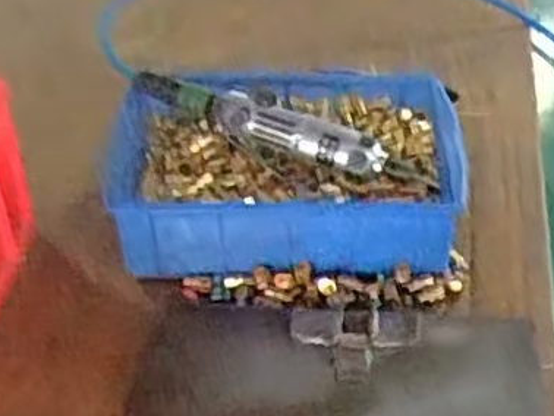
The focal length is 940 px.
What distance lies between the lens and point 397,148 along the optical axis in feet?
2.75

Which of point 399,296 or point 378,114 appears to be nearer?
point 399,296

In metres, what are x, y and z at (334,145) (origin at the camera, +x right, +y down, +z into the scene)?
(0.049, -0.052, 0.801)

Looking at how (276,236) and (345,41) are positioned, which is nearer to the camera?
(276,236)

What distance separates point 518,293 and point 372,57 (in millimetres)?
502

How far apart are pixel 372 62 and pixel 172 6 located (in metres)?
0.27

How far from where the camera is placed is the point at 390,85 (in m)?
0.90

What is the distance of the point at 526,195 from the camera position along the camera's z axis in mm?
866

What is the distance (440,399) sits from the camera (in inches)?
26.98

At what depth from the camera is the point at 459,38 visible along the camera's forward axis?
3.960ft

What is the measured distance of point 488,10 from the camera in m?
1.19

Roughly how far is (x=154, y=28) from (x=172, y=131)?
29.6 cm

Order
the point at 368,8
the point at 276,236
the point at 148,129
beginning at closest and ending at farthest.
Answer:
the point at 276,236 → the point at 148,129 → the point at 368,8

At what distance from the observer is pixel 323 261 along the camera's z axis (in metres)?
0.77

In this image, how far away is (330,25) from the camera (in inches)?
45.93

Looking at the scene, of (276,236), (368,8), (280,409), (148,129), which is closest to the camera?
(280,409)

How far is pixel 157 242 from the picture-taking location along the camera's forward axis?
0.78 m

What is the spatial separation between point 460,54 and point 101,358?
68.5 cm

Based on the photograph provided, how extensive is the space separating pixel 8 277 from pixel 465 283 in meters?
0.38

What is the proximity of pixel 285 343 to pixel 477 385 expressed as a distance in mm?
151

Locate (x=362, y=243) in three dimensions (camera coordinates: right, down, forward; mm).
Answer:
(70, 29, 766)

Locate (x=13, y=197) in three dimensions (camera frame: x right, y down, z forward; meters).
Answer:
(-0.212, -0.008, 0.787)
